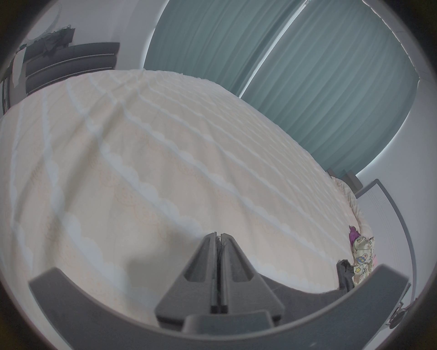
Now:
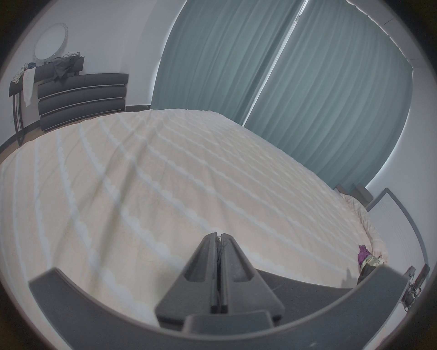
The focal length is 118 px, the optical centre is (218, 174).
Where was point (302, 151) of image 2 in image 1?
[297, 130]
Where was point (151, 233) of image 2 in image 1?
[135, 171]
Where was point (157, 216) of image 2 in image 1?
[144, 154]
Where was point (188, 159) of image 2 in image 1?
[183, 110]
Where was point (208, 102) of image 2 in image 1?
[203, 73]
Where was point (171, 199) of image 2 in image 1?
[163, 139]
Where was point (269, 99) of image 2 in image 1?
[268, 73]
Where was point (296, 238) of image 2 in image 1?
[298, 200]
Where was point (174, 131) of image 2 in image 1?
[168, 88]
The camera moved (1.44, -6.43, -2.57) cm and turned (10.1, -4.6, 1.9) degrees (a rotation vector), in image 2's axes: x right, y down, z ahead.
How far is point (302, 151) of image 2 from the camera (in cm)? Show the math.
In image 1: (297, 130)
Lens distortion: too large to triangulate
Depth by eye ≈ 113.6 cm
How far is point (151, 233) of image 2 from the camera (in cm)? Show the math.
In image 1: (135, 171)
Lens distortion: too large to triangulate
Depth by eye ≈ 14.6 cm
